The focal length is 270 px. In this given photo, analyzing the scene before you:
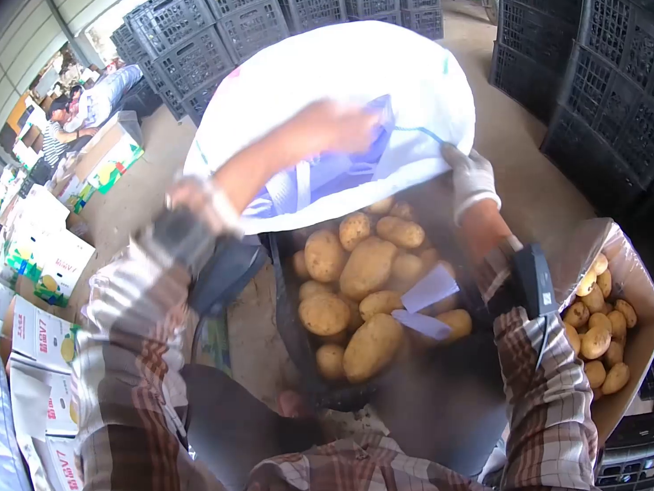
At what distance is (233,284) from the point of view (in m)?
0.197

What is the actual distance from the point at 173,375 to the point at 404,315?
377 millimetres

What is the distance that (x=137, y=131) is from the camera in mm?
1384

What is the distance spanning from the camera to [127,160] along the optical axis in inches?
57.04

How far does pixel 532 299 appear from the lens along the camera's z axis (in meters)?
0.195

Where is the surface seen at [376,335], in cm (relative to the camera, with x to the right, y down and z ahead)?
(8.2, 15.0, 43.4)

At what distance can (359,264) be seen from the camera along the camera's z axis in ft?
1.737

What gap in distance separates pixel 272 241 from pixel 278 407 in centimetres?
45.8

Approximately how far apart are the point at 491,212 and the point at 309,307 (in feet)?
1.168

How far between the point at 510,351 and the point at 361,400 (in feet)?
0.941

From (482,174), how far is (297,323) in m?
0.397

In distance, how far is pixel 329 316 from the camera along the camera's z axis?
47.7 centimetres

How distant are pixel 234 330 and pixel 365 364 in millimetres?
561

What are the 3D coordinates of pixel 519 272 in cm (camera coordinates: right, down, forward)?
(18.7, 2.4, 21.5)

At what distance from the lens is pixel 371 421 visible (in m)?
0.620

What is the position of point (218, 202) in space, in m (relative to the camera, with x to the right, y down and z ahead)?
(-0.086, -0.035, 0.202)

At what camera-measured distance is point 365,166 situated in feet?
1.603

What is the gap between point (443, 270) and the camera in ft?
1.516
